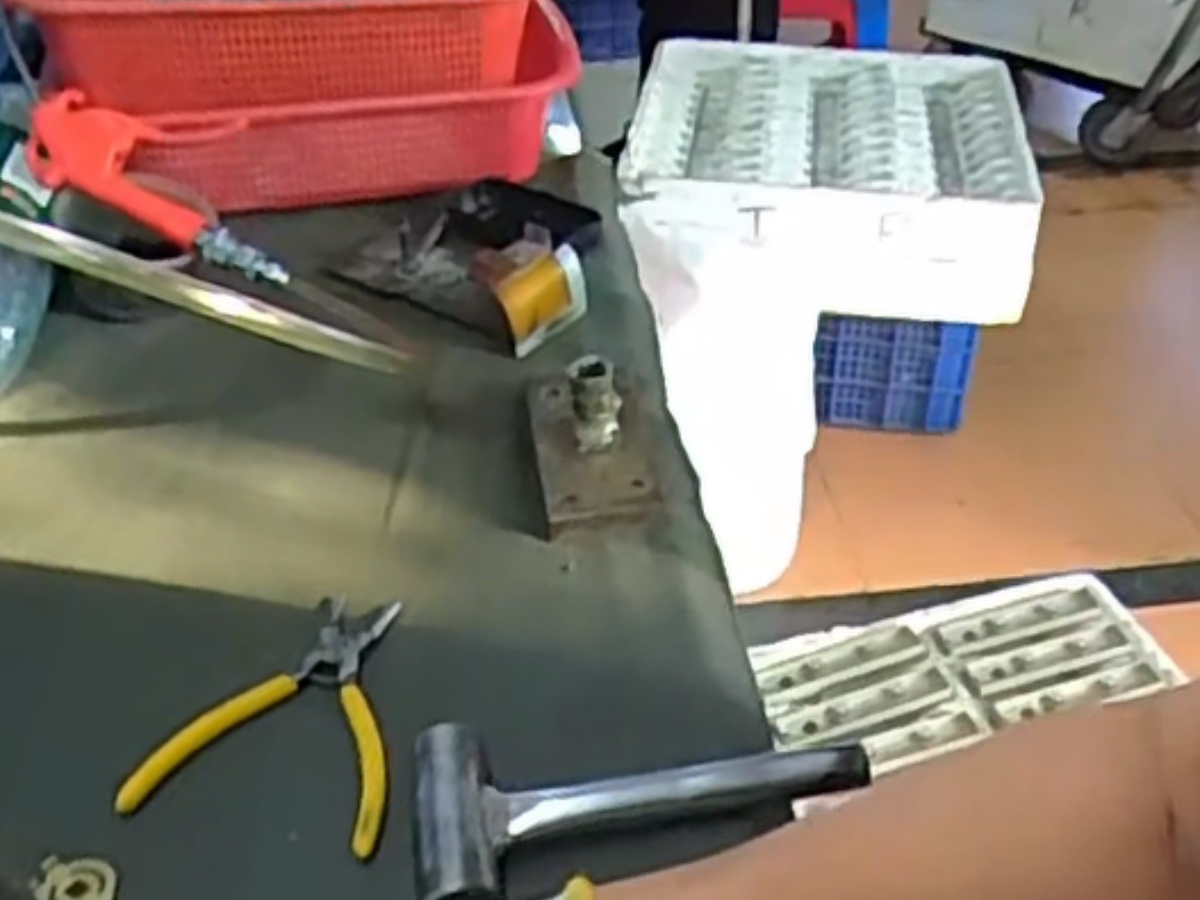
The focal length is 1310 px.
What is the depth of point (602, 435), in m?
0.654
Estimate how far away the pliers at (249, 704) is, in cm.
56.0
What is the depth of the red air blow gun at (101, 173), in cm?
80.6
